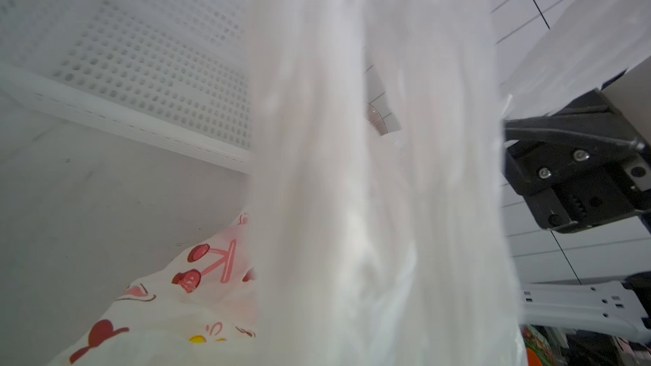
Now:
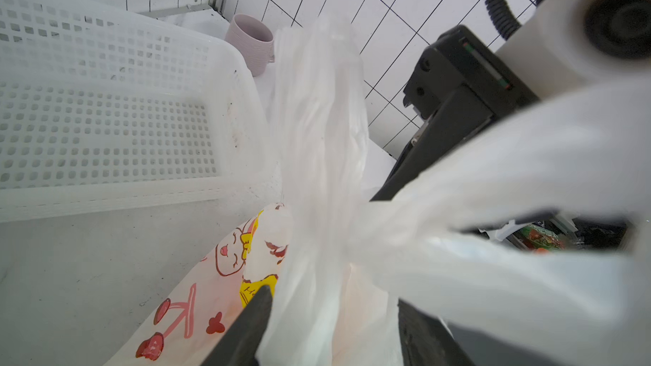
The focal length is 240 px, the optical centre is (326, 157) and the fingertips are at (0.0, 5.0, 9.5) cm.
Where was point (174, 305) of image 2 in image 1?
[213, 250]
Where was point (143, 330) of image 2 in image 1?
[178, 263]
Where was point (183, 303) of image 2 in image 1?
[224, 251]
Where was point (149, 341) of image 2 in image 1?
[185, 275]
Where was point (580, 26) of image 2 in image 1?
out of view
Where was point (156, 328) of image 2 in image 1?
[193, 265]
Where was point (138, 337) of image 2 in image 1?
[173, 268]
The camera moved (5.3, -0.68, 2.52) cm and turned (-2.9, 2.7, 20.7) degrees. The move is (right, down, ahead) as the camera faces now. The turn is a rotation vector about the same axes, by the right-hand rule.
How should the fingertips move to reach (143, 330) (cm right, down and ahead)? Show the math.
Same point in image 1: (178, 263)
Lens distortion: small
Without the rotation = (178, 263) rotated by (2.9, -2.7, -20.7) degrees = (212, 299)
Shift in x = 212 - 143 = 69 px
Pixels from centre = 212 - 326 = -114 px
Depth = (focal length · move right - pixels from centre · move ahead) / shift = (240 · 5.3 - (-114) · 2.52) / 69 = (1272 - (-287.28)) / 69 = 1559.28 / 69 = 22.6 cm
Right of the camera ≈ -17.4 cm
Down from the camera ≈ 15.3 cm
From the fingertips = (right, down, depth) - fingertips = (-17.4, 15.3, 22.6) - (0.0, 5.0, 9.5) = (-17.4, 10.3, 13.1) cm
Would the fingertips close on that exact spot? no
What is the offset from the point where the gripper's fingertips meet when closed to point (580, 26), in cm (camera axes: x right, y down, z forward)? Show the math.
Same point in image 1: out of view, so can't triangulate
Depth ≈ 8.1 cm
Right of the camera ≈ 8.6 cm
Down from the camera ≈ -4.2 cm
From the fingertips = (right, down, depth) - fingertips = (8.6, -4.2, 8.1) - (0.0, 5.0, 9.5) = (8.6, -9.2, -1.4) cm
Would the fingertips close on that exact spot? no
